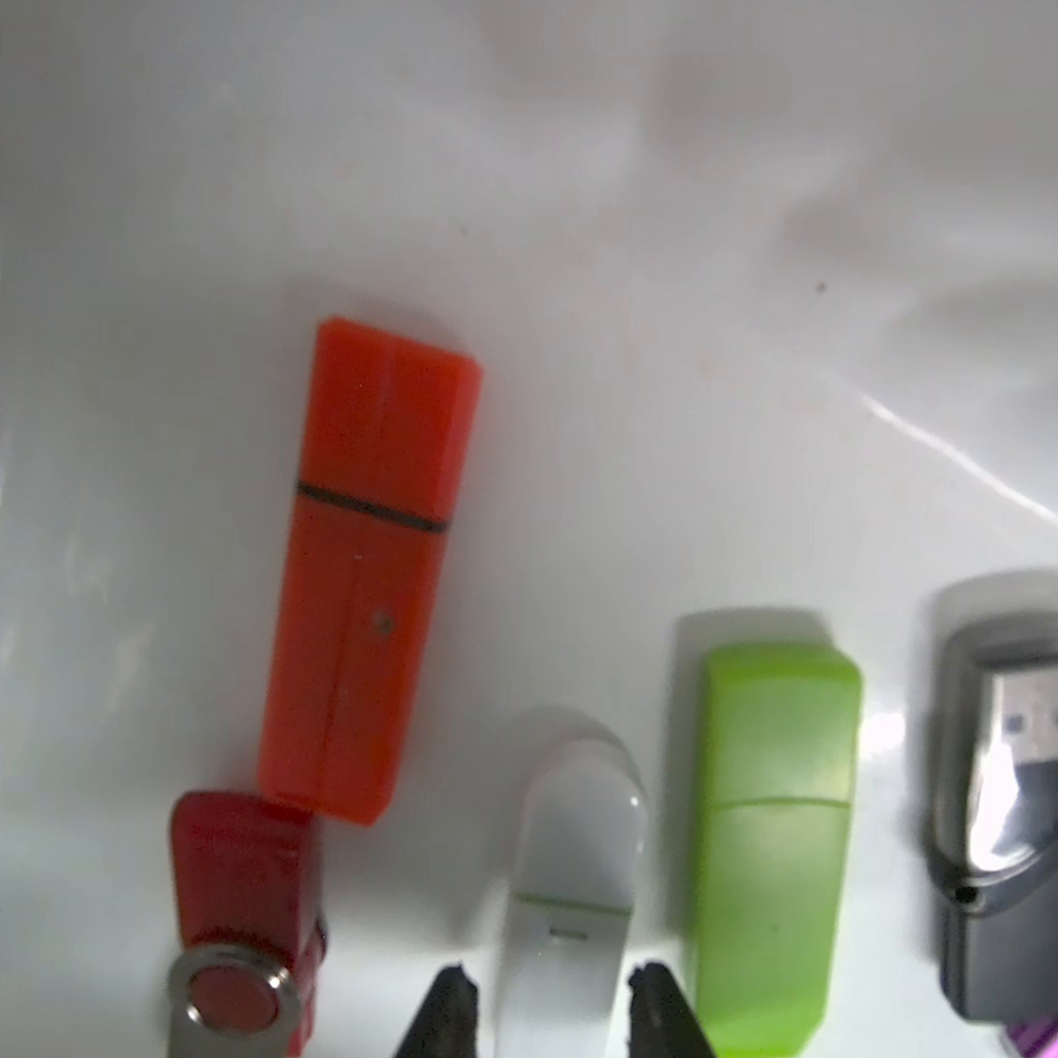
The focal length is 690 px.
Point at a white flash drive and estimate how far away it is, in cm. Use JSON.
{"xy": [585, 794], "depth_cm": 9.0}
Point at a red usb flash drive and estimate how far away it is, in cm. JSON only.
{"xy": [392, 394], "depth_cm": 7.2}
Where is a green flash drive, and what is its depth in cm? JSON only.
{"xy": [783, 691], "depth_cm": 8.3}
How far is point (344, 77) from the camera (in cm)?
6.8
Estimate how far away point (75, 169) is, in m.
0.071
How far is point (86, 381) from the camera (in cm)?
7.9
